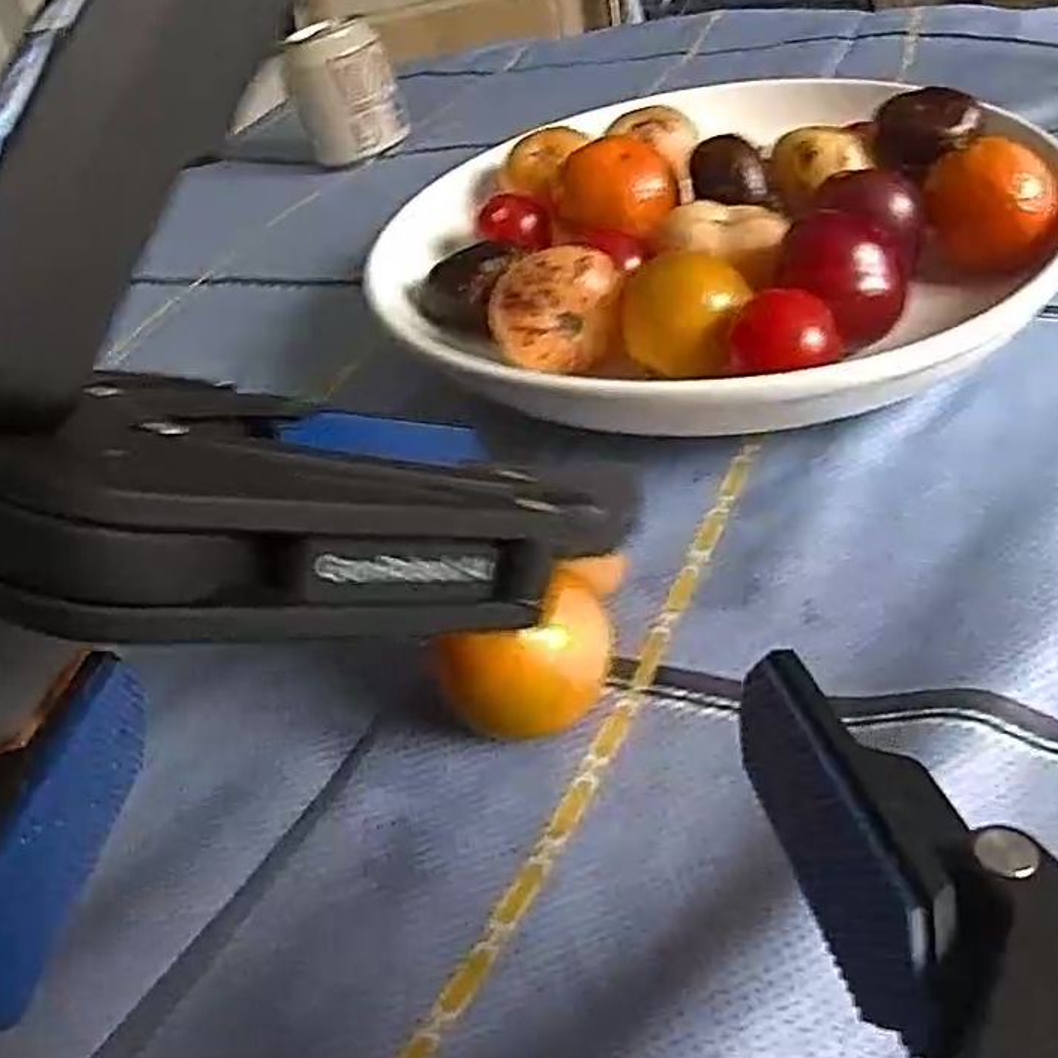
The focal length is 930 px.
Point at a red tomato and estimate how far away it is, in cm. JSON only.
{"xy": [782, 329], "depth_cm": 22.0}
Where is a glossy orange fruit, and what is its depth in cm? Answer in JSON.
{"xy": [532, 682], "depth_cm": 17.7}
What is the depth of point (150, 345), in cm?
42.8
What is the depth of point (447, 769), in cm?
19.0
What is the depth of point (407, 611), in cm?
12.8
